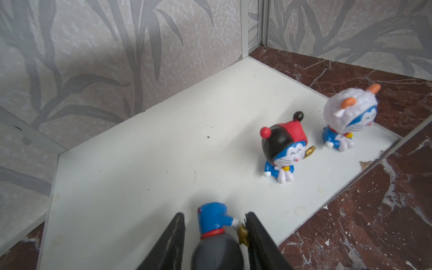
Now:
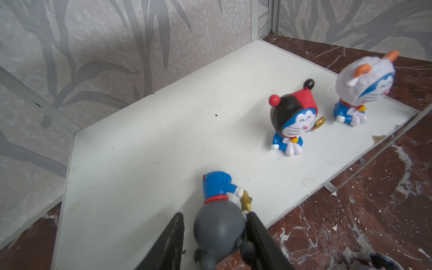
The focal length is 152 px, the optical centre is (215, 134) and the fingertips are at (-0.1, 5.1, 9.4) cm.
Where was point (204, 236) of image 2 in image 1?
out of view
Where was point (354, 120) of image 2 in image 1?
[342, 145]
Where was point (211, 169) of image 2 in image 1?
[205, 199]
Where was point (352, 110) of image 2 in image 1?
[340, 136]
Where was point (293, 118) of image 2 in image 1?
[284, 151]
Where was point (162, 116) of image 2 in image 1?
[152, 137]
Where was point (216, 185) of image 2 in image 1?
[211, 218]
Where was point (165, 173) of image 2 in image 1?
[156, 200]
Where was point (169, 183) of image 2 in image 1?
[160, 211]
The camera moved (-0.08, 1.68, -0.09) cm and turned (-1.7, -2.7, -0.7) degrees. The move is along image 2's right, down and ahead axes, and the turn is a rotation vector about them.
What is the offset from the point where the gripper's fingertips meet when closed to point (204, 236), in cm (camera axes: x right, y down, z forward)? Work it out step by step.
Same point in image 1: out of view, so can't triangulate
Depth by eye ≈ 7.6 cm
Right of the camera ≈ -0.5 cm
Down from the camera ≈ 4.8 cm
From the fingertips = (right, down, depth) - fingertips = (-0.5, 4.8, 7.6) - (-0.1, 5.1, 9.4) = (-0.4, -0.3, -1.8) cm
Between the fingers? maybe
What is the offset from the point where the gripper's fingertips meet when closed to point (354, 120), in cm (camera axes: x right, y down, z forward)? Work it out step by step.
Same point in image 1: (342, 145)
Lens distortion: small
Corrected for the turn = (342, 145) rotated by (1.7, 2.7, 0.7) degrees = (354, 142)
Shift in y = 142 - 120 = 22 px
Pixels from centre = 142 - 134 = 8 px
Depth = (focal length × move down - pixels from centre × move ahead) / shift = (152 × 1.68 - 8 × (-0.09)) / 22 = (255.36 - (-0.72)) / 22 = 256.08 / 22 = 11.6 cm
Right of the camera = (x - centre x) × depth / focal length = (354 - 215) × 11.6 / 152 = 10.6 cm
Down from the camera = (y - centre y) × depth / focal length = (120 - 134) × 11.6 / 152 = -1.1 cm
From the fingertips = (right, down, depth) - fingertips = (10.6, -1.1, 11.6) - (-0.1, 5.1, 9.4) = (10.7, -6.2, 2.2) cm
Between the fingers? no
